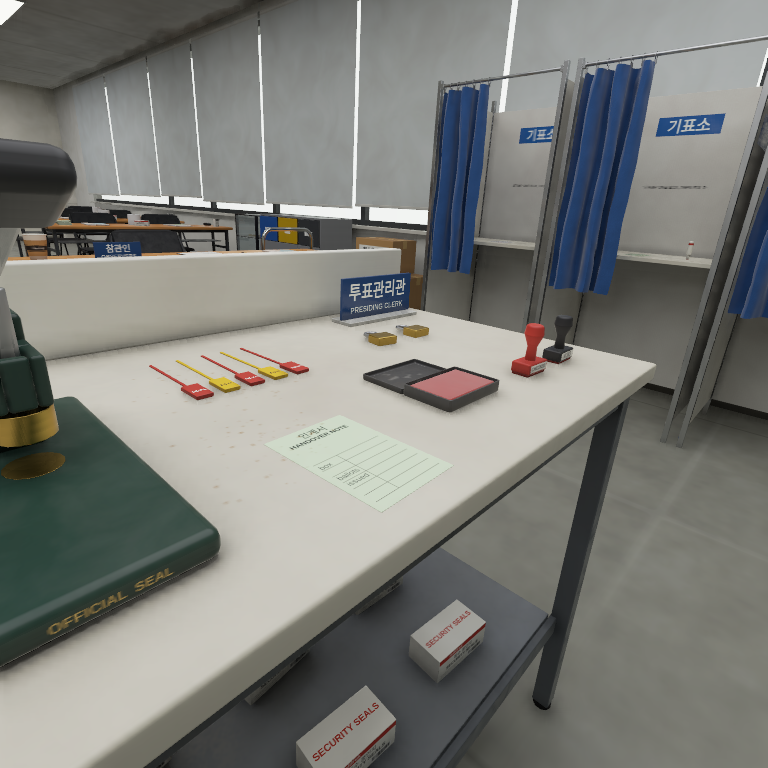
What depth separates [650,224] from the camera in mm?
2664

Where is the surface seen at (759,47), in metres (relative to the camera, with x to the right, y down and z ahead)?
(1.833, -1.643, 2.286)

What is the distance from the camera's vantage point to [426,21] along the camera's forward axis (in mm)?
3448

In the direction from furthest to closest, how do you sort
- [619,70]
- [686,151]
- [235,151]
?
[235,151]
[686,151]
[619,70]

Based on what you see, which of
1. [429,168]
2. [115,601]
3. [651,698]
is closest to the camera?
[115,601]

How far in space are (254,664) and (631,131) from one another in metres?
2.535

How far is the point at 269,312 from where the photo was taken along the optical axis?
866 mm

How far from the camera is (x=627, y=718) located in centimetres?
102.4

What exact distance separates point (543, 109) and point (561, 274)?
1244mm

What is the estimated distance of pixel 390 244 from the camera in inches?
142.76

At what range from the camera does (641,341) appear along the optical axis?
283.3 centimetres

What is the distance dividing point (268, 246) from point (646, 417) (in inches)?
146.25

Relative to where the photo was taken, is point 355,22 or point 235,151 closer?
point 355,22

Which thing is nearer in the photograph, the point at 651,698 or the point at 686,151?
the point at 651,698

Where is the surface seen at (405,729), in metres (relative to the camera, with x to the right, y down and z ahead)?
(0.033, 0.537, 0.728)

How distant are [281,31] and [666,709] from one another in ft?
18.377

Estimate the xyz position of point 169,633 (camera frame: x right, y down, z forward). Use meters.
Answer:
(-0.114, 0.132, 0.248)

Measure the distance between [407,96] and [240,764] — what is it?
163.64 inches

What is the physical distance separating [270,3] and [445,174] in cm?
347.6

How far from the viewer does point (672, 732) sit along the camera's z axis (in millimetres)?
1001

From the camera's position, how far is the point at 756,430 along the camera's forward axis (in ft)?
8.260

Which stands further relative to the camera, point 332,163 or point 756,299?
point 332,163

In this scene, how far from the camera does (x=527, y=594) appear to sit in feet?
4.411
